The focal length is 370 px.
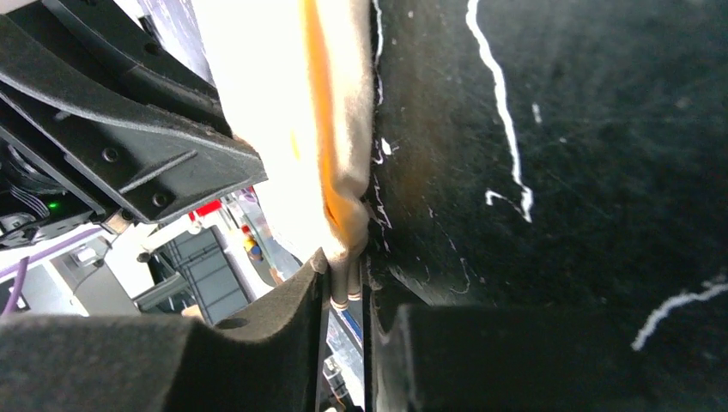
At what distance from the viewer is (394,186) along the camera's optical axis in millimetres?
104

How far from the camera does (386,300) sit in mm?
87

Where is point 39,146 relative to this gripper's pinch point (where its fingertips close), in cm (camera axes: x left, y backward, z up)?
(14.0, -1.8, 4.6)

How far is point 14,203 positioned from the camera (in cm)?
23.9

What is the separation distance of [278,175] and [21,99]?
11.0 cm

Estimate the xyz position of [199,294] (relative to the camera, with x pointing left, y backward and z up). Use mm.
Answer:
(1241, -2784, -639)

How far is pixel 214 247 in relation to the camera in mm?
2800

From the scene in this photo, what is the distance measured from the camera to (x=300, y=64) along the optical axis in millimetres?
88

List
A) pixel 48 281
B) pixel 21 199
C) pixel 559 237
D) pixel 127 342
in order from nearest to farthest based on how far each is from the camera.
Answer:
pixel 127 342, pixel 559 237, pixel 21 199, pixel 48 281

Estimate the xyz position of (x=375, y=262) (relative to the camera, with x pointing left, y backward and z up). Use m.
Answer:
(-0.004, -0.121, -0.017)

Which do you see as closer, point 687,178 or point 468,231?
point 687,178

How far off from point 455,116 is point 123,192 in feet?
0.558

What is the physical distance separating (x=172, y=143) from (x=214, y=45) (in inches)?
2.32

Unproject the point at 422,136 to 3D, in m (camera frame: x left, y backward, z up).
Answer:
(-0.012, -0.080, 0.016)

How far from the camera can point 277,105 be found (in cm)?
11.1

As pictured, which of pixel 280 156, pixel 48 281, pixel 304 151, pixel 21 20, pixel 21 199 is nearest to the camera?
pixel 304 151

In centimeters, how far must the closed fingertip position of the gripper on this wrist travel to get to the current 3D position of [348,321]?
16.1

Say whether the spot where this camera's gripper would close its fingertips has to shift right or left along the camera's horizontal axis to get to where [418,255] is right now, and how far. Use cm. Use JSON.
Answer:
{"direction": "right", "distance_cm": 2.4}

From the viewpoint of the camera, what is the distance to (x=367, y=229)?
5.55 inches

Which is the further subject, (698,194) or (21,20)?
(21,20)

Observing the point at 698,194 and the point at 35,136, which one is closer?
the point at 698,194

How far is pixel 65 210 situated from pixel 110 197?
11.1 cm

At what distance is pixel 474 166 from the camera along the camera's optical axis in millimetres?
70

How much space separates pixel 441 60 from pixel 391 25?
0.014 meters

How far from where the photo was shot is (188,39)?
0.975ft

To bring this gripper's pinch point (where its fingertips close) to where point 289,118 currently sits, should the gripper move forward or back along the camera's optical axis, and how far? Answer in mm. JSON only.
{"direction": "back", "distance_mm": 42}

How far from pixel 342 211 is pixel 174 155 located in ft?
0.317
